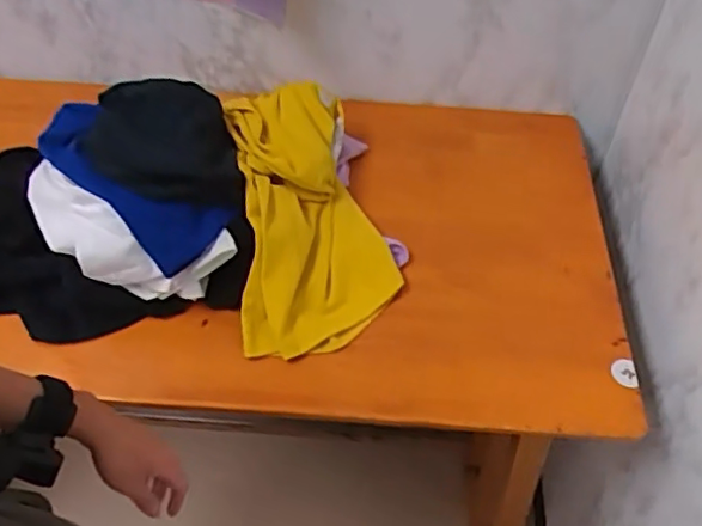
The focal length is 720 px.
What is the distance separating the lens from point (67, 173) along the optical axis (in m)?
0.87

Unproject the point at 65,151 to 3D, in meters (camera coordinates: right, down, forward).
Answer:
(-0.355, -0.139, 0.890)

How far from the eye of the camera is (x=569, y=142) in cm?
110.4

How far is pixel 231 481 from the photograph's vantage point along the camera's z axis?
1409 mm

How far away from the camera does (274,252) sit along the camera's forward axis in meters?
0.88

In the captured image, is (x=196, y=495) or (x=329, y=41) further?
(x=196, y=495)

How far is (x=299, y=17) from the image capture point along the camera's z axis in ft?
3.63

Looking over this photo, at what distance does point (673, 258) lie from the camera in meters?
0.93

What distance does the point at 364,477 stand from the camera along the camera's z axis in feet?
4.69

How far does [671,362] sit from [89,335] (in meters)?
0.73

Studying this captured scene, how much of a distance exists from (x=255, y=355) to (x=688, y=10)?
0.70 meters

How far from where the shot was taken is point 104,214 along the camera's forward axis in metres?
0.84

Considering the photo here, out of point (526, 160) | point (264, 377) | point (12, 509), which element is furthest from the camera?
point (526, 160)

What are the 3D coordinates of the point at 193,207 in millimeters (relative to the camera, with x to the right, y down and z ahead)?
(-189, -67, 859)

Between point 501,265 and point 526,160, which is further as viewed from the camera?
point 526,160

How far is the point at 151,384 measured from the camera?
83.3 centimetres

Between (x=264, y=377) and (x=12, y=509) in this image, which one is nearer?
(x=12, y=509)

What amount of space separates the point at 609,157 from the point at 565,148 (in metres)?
0.09

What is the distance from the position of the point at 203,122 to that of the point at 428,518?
0.90 metres

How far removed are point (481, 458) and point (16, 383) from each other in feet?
3.34

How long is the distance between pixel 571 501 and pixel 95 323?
905 mm

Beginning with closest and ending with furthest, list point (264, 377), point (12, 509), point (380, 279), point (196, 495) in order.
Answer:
point (12, 509) < point (264, 377) < point (380, 279) < point (196, 495)

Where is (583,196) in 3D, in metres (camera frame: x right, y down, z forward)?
(0.325, -0.093, 1.004)
